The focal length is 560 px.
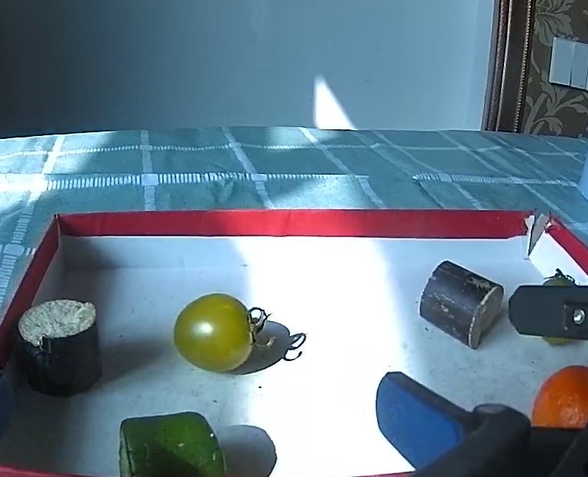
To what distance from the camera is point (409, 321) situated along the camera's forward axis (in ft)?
0.953

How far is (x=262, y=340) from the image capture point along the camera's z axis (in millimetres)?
264

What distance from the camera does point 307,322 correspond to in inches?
11.10

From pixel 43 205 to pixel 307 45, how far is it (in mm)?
783

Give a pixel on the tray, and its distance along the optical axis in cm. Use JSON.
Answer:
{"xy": [285, 223], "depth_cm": 32.5}

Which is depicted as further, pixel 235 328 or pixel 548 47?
pixel 548 47

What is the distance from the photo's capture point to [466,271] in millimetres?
278

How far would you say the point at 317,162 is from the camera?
524 millimetres

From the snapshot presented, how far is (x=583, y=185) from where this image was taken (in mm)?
529

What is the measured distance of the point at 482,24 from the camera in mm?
982

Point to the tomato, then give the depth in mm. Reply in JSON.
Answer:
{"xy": [213, 331], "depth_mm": 225}

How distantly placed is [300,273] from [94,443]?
0.535 feet

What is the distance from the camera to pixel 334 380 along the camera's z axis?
24.5cm

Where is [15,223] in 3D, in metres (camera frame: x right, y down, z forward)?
(-0.191, -0.011, 0.350)

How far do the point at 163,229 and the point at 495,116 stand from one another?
85.2cm

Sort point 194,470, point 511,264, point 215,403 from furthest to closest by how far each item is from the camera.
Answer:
point 511,264
point 215,403
point 194,470

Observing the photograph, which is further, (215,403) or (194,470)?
(215,403)

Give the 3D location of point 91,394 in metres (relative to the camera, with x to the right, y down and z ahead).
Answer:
(-0.084, 0.066, 0.217)

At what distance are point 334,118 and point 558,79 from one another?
1.532ft
